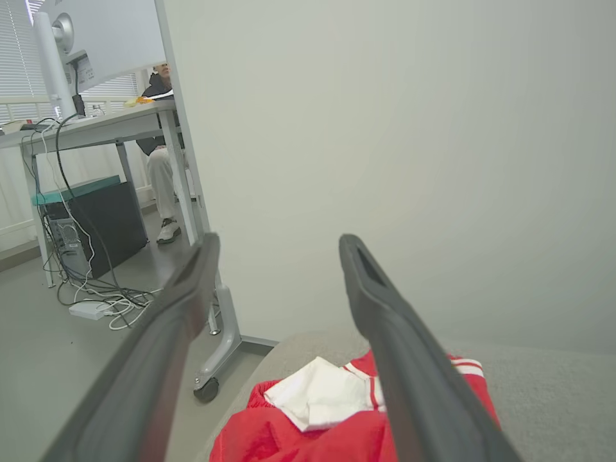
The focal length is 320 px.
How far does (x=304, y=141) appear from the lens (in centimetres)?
66.1

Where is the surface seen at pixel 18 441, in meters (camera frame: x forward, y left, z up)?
(0.753, 0.758, -0.556)

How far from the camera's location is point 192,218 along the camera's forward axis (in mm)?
945

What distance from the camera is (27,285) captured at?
1.671m

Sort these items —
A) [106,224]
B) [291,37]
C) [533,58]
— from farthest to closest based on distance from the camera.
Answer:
1. [106,224]
2. [291,37]
3. [533,58]

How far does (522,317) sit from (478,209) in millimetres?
232

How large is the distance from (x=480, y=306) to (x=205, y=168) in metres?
0.685

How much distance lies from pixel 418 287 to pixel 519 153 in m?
0.312

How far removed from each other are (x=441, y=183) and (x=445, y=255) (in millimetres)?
143

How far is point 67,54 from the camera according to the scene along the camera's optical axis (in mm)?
1035

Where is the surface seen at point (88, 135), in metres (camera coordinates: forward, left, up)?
(1.071, 0.793, 0.345)

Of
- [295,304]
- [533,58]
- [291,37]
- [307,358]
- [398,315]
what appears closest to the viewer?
[398,315]

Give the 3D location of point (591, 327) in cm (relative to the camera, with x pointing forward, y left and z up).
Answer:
(59.4, -51.7, -17.6)

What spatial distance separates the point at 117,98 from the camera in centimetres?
224.1

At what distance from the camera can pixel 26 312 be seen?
1.377m

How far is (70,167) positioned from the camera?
2.001 metres

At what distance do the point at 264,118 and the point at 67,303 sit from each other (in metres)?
1.390

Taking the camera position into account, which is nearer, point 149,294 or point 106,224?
point 149,294

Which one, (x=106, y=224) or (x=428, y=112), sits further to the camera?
(x=106, y=224)

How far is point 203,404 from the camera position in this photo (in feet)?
2.675

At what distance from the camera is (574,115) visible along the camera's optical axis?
49.8 cm

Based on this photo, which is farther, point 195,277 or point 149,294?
point 149,294

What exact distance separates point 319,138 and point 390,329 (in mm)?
613
